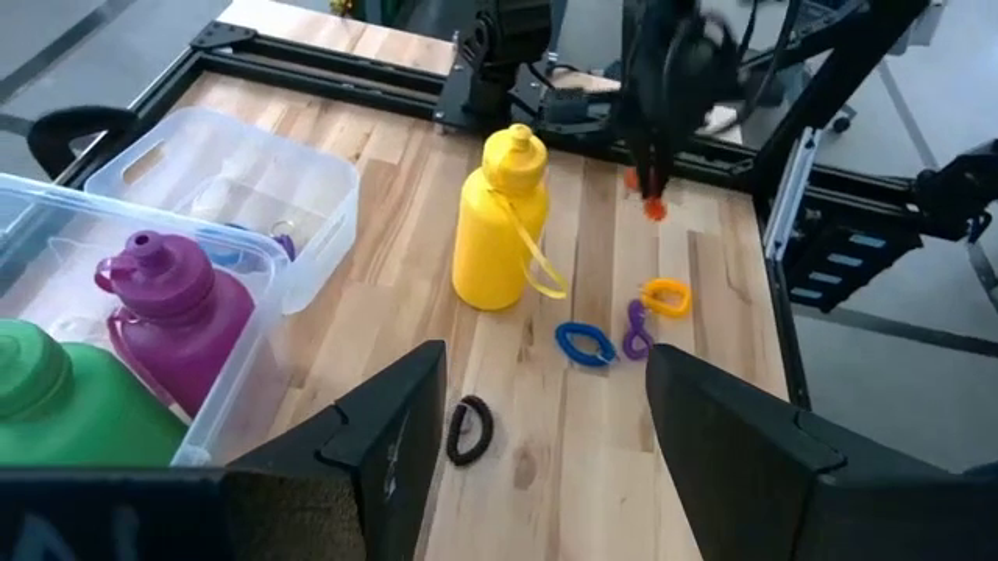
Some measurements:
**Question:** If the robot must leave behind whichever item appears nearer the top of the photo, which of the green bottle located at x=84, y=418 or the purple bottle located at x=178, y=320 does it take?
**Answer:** the green bottle

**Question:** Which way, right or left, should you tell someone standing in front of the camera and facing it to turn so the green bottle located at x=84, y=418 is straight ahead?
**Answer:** right

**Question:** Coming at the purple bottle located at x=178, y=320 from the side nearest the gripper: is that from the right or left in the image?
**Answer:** right

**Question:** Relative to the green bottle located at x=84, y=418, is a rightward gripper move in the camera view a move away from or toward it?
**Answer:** away from

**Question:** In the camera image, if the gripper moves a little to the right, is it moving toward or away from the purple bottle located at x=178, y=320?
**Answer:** away from

